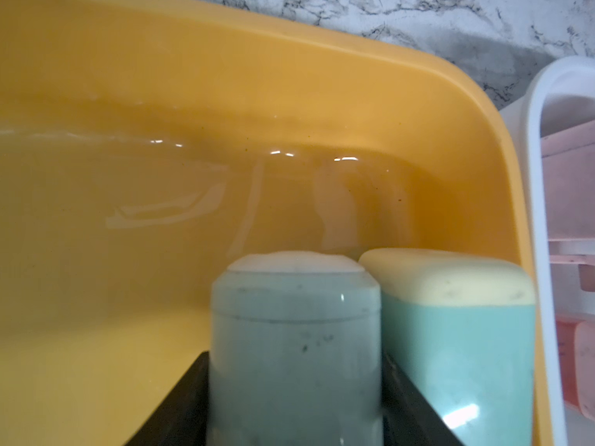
hand lateral shift for the yellow plastic bin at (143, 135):
left 77 millimetres
the yellow plastic bin forward separation from the jaw tips along the approach axis:
77 millimetres
Image vertical correction to aim the gripper at the yellow plastic bin:
up
